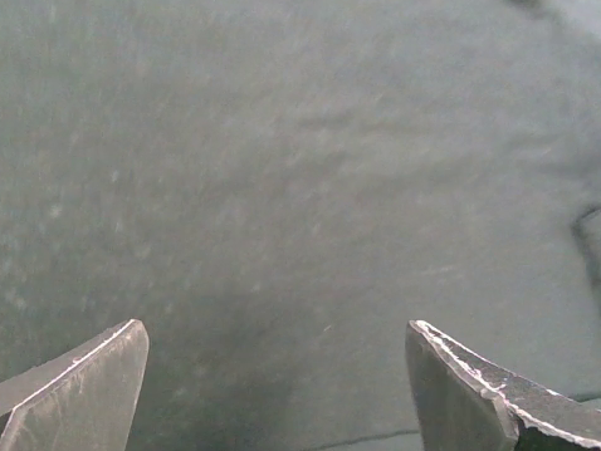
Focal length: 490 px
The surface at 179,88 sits 200 mm from the camera.
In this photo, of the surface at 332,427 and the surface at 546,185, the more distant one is the surface at 546,185.
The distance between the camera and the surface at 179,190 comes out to 188 mm.
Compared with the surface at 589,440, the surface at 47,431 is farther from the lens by 24 mm.
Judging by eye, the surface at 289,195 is 211 mm from the camera.
